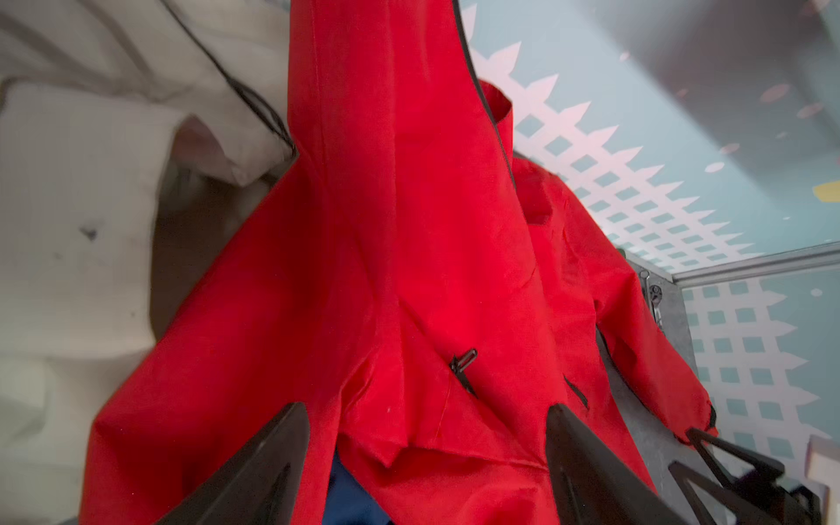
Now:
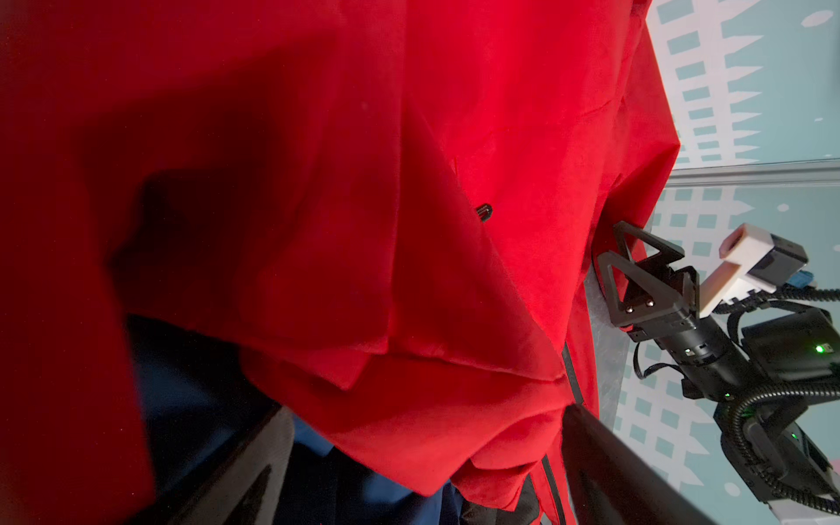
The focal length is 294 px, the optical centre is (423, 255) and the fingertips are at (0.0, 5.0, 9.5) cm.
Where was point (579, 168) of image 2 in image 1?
[523, 320]
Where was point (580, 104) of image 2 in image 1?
[508, 287]
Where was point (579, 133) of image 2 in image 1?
[514, 301]
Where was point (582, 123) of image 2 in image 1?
[514, 296]
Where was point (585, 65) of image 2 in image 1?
[503, 266]
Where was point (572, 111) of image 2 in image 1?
[505, 292]
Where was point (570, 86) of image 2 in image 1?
[500, 279]
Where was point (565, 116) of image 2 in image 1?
[502, 295]
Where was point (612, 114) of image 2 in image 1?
[535, 285]
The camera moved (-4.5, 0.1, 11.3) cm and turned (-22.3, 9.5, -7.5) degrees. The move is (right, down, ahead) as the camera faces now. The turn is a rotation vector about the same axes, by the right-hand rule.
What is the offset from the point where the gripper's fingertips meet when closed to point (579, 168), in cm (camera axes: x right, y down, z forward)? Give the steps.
In image 1: (523, 320)
Lens distortion: small
With the camera's turn undone = (523, 320) rotated by (22.3, -9.5, 7.5) degrees = (468, 213)
Shift in x = 468 - 579 = -111 px
Pixels from centre = 468 - 423 = 45 px
Depth = (focal length * move right - pixels from centre * move ahead) / shift = (294 * (-4.5) - 45 * 11.3) / (-111) = (-1323 - 508.5) / (-111) = -1831.5 / (-111) = 16.5 cm
Right of the camera ≈ 8.8 cm
Down from the camera ≈ -4.6 cm
Offset = (right, down, depth) - fingertips = (8.8, -4.6, 16.5) - (0.0, 5.0, 9.5) = (8.8, -9.6, 7.0) cm
Would closing now pinch that exact spot? no
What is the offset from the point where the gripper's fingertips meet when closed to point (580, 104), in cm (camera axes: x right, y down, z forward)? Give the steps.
In image 1: (508, 287)
Lens distortion: small
With the camera's turn undone = (508, 287) rotated by (22.3, -9.5, 7.5) degrees = (461, 179)
Shift in x = 461 - 580 = -119 px
Pixels from centre = 461 - 423 = 38 px
Depth = (focal length * move right - pixels from centre * move ahead) / shift = (294 * (-4.5) - 38 * 11.3) / (-119) = (-1323 - 429.4) / (-119) = -1752.4 / (-119) = 14.7 cm
Right of the camera ≈ 7.8 cm
Down from the camera ≈ -7.0 cm
Offset = (right, down, depth) - fingertips = (7.8, -7.0, 14.7) - (0.0, 5.0, 9.5) = (7.8, -12.0, 5.2) cm
Would closing now pinch that exact spot? no
